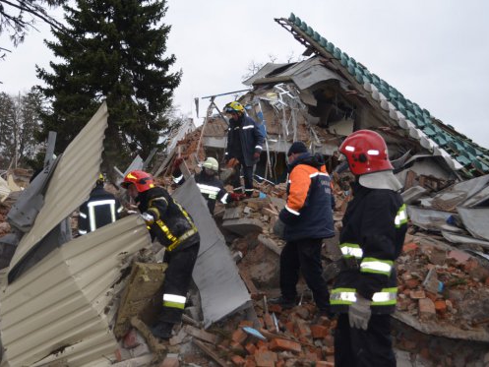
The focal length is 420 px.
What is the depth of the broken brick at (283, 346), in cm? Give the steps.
Edge pixels: (269, 342), (301, 347)
True size ≈ 27.9 cm
Size in pixels = sqrt((301 - 269)^2 + (347 - 342)^2) = 32 px
Distance from the camera = focal length * true size / size in pixels = 420 * 27.9 / 32 = 366.2 cm
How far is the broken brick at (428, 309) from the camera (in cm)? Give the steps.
Edge pixels: (427, 297), (427, 318)
True size ≈ 20.2 cm
Size in pixels = 318 - 297 = 21 px
Distance from the camera = focal length * true size / size in pixels = 420 * 20.2 / 21 = 404.0 cm
